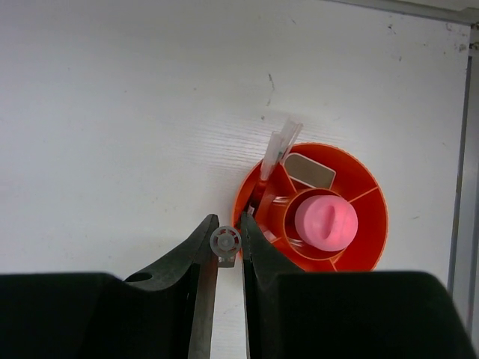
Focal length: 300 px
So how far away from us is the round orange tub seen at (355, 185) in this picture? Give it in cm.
30 cm
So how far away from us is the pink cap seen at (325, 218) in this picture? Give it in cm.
21 cm
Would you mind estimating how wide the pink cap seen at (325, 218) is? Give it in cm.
5 cm
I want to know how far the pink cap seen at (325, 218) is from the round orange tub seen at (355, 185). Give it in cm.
10 cm
